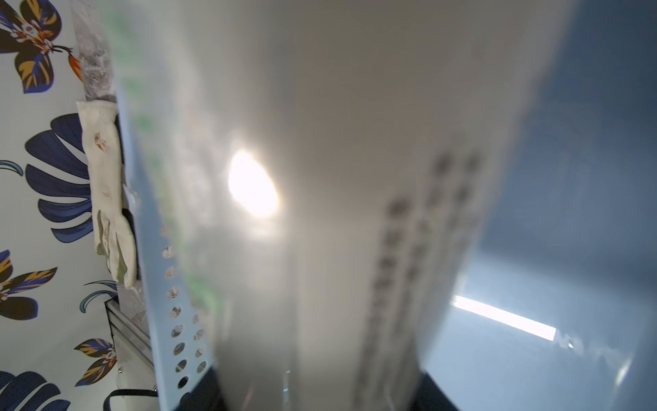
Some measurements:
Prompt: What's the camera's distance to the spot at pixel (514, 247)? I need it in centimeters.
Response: 11.3 centimeters.

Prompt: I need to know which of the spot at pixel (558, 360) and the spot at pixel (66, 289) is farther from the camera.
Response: The spot at pixel (66, 289).

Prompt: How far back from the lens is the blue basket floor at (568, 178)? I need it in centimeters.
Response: 10.0 centimeters.

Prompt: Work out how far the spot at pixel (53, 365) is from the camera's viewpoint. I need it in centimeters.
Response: 39.2 centimeters.

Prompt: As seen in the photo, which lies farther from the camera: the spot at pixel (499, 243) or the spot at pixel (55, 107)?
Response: The spot at pixel (55, 107).

